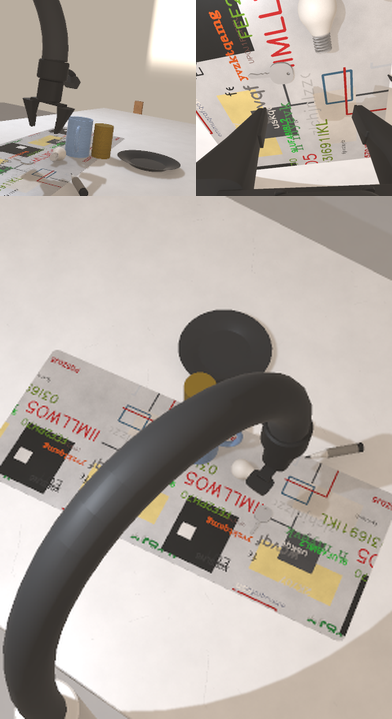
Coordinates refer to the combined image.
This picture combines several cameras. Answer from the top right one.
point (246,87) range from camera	8.5in
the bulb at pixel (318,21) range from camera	5.4in
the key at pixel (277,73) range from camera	7.8in
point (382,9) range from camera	6.2in
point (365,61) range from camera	7.4in
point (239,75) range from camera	8.1in
